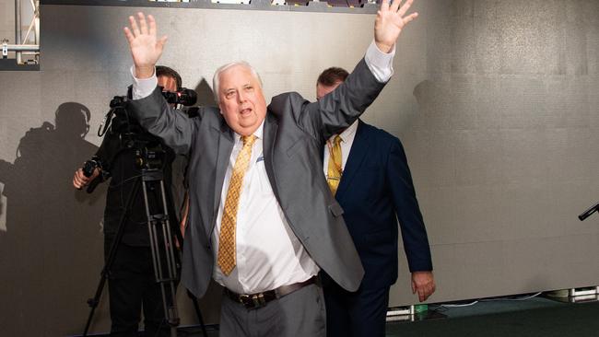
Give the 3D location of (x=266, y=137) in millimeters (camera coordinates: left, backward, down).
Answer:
(98, -2143, -92)

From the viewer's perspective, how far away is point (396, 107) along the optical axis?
487 cm

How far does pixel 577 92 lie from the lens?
528 cm

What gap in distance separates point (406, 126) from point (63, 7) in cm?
234

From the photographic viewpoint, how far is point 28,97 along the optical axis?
4328 mm

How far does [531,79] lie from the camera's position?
17.0 feet

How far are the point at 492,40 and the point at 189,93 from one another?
2874 mm

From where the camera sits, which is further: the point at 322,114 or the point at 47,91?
the point at 47,91

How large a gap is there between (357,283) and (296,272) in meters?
0.18

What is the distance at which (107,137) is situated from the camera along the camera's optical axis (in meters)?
3.49

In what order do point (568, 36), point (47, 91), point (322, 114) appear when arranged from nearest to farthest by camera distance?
point (322, 114) → point (47, 91) → point (568, 36)

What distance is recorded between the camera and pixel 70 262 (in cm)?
439

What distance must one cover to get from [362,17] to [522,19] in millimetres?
1233

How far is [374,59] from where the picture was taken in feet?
6.61

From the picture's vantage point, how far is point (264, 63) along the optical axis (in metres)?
4.66

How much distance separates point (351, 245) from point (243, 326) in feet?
1.34

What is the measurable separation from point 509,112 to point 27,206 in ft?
10.8

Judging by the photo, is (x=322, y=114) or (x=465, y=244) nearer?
(x=322, y=114)

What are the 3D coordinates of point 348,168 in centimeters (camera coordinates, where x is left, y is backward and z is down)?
(-20, -293, 0)

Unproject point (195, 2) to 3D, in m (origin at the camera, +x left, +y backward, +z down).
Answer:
(0.65, -4.52, -1.05)

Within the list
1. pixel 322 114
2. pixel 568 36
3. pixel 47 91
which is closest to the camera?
pixel 322 114

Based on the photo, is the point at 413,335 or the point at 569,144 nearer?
the point at 413,335

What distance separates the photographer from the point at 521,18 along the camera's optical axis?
16.9 ft
